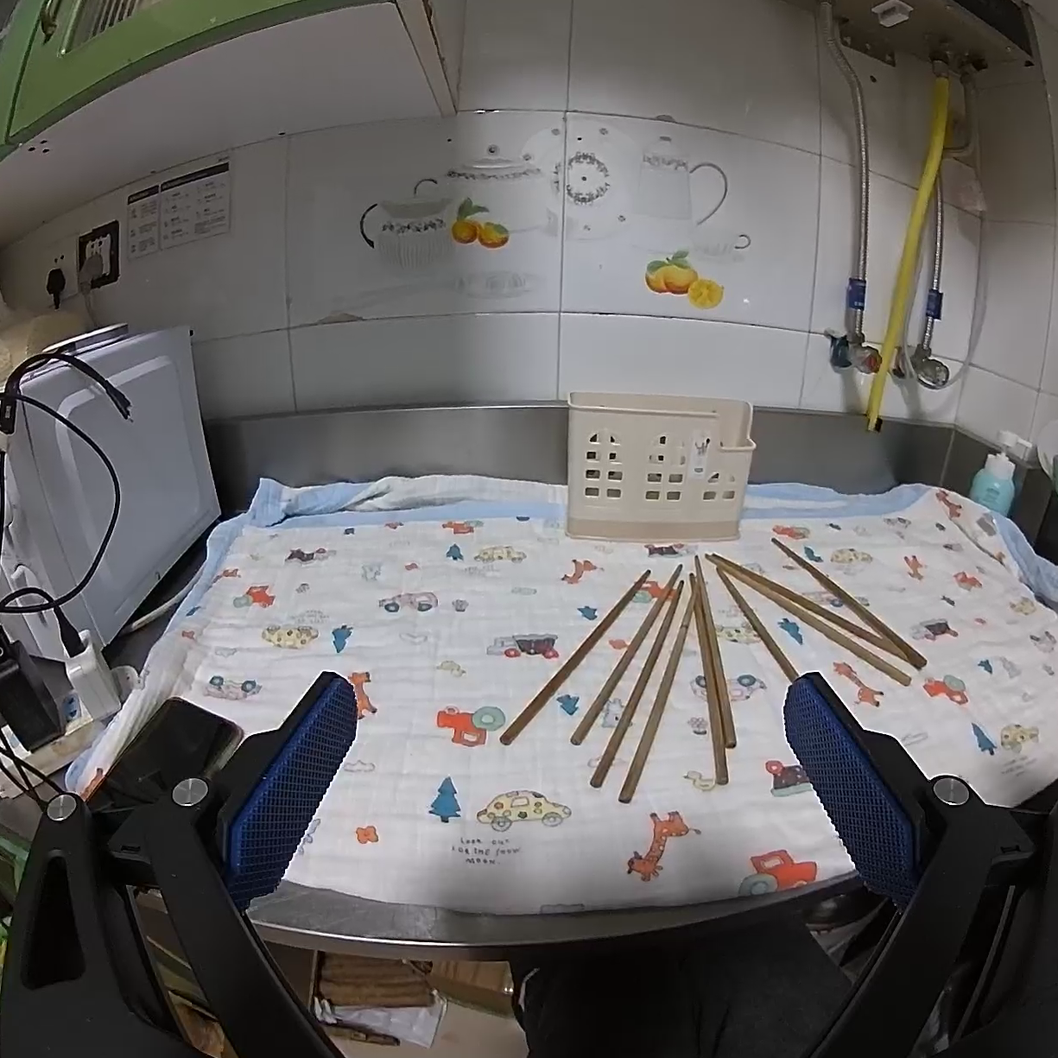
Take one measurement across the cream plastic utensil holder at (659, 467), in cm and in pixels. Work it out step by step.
Real size ≈ 19.0 cm
Opposite edges: (567, 465), (749, 470)
Size in the image = √((749 - 567)² + (470 - 465)²) = 182 px
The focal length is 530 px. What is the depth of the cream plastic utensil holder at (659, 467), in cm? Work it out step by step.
Distance from the camera = focal length · real size / size in the image = 530 · 19.0 / 182 = 55.3 cm
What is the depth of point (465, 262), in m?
0.544
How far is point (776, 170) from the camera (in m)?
0.520
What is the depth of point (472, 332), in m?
0.584
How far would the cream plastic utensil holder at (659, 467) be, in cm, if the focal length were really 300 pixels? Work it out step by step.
Distance from the camera = focal length · real size / size in the image = 300 · 19.0 / 182 = 31.3 cm
